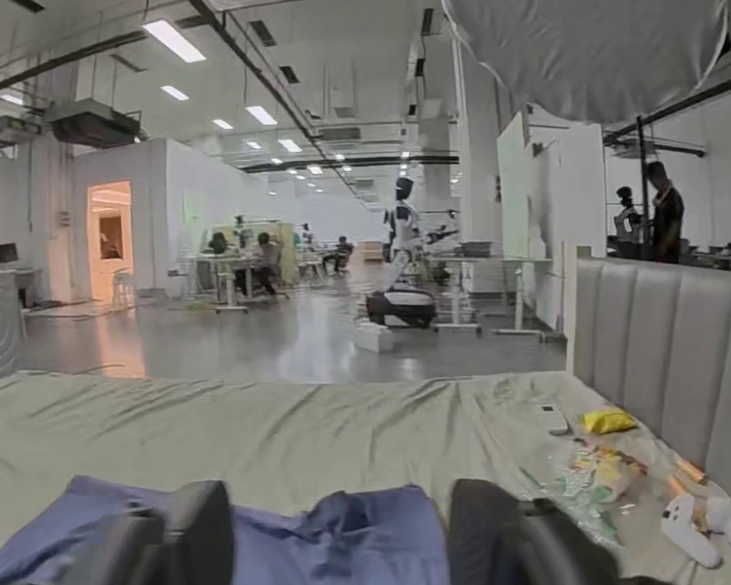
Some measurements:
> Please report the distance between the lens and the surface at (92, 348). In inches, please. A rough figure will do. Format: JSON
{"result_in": 146}
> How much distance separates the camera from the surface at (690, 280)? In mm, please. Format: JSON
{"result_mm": 650}
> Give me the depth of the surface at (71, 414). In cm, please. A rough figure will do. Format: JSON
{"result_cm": 91}
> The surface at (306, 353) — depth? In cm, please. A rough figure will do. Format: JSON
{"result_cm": 349}
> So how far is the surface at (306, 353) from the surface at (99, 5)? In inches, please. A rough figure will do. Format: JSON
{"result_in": 265}
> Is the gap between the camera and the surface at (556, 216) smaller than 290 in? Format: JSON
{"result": true}
